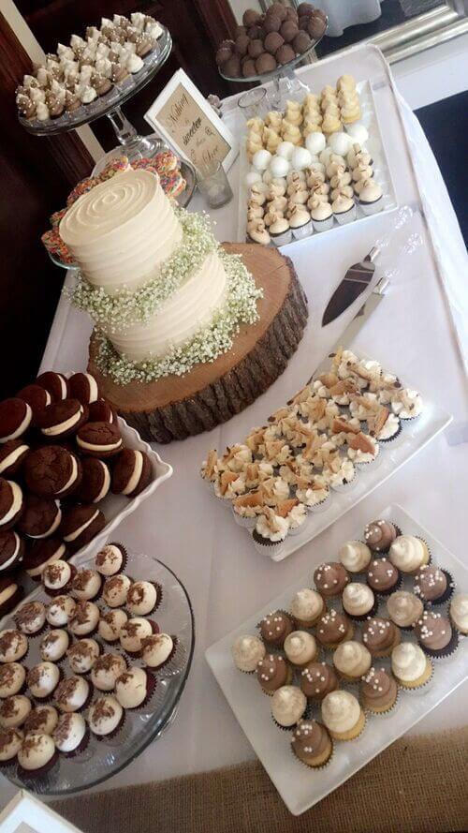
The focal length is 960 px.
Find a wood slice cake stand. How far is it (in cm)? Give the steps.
Location: (228, 370)
Edges: (140, 432), (301, 288)
Size in pixels = sqrt((301 - 140)^2 + (432 - 288)^2) = 216 px
Actual size: about 28.4 cm
Depth = focal length * actual size / size in pixels = 960 * 28.4 / 216 = 126.2 cm
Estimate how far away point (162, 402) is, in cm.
124.0
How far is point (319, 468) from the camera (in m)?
1.116
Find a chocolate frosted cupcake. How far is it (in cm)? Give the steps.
Location: (312, 743)
Edges: (301, 721), (322, 766)
Size in pixels = sqrt((322 - 301)^2 + (766 - 721)^2) = 50 px
Actual size: about 4.7 cm
Depth = focal length * actual size / size in pixels = 960 * 4.7 / 50 = 90.2 cm
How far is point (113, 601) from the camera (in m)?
1.025
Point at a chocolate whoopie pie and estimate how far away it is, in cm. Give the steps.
Location: (52, 471)
Edges: (23, 468), (81, 474)
Size in pixels = sqrt((81 - 23)^2 + (474 - 468)^2) = 58 px
Actual size: about 6.3 cm
Depth = focal length * actual size / size in pixels = 960 * 6.3 / 58 = 104.3 cm
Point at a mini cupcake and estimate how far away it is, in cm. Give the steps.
Location: (343, 716)
Edges: (332, 691), (353, 739)
Size in pixels = sqrt((353 - 332)^2 + (739 - 691)^2) = 52 px
Actual size: about 5.0 cm
Depth = focal length * actual size / size in pixels = 960 * 5.0 / 52 = 92.3 cm
